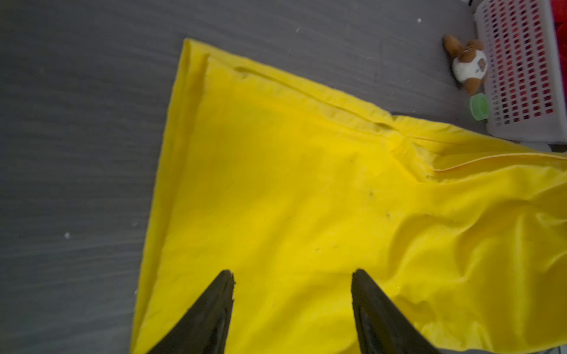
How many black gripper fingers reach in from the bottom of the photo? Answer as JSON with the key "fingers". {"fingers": 2}
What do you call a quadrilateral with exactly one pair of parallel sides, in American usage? A trapezoid
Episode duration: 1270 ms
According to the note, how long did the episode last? 1270 ms
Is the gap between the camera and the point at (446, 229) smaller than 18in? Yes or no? yes
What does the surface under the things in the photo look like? It is a dark grey surface with a wood-like grain.
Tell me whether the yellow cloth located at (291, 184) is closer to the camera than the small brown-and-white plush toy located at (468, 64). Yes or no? yes
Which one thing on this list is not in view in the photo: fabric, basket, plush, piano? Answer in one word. Piano
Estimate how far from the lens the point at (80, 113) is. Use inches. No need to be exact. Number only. 6
